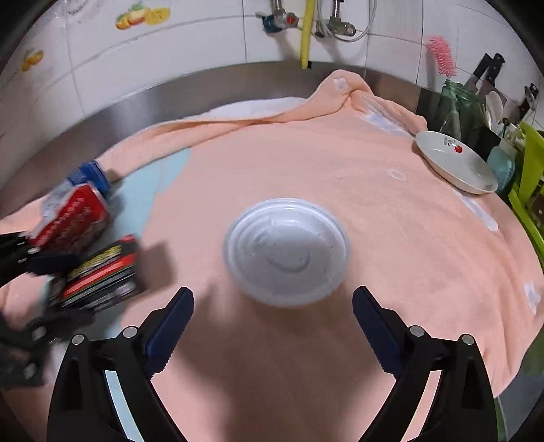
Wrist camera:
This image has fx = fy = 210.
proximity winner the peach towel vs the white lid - the white lid
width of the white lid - 3.9 inches
